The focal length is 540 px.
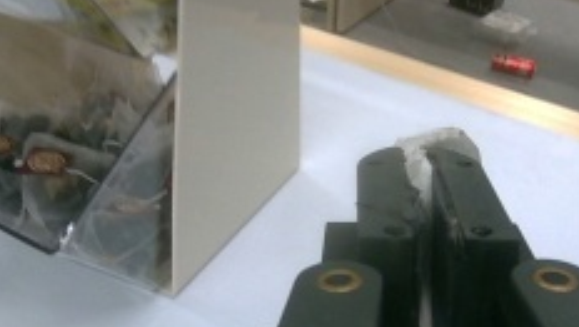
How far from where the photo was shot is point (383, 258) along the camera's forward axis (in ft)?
0.26

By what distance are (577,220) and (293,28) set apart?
219 mm

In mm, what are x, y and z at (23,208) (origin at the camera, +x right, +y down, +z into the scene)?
(-125, 21, 276)

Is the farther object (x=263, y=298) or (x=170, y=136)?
(x=263, y=298)

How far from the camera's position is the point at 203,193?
0.935 feet

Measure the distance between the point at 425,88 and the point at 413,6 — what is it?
1.75m

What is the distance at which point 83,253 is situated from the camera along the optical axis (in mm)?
243

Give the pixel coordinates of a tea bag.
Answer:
(435, 143)

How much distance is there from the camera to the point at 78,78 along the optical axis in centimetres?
33.7

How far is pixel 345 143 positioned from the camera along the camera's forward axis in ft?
1.29

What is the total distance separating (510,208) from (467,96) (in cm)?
15.1

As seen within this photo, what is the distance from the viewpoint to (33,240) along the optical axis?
227 millimetres

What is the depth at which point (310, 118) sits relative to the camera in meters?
0.42

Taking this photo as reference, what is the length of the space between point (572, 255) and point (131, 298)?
255mm

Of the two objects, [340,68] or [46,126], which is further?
[340,68]

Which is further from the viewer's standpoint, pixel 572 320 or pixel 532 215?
pixel 532 215

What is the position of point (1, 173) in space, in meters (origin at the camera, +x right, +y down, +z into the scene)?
(-0.135, 0.005, 0.276)

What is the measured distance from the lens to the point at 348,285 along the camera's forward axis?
0.234 feet
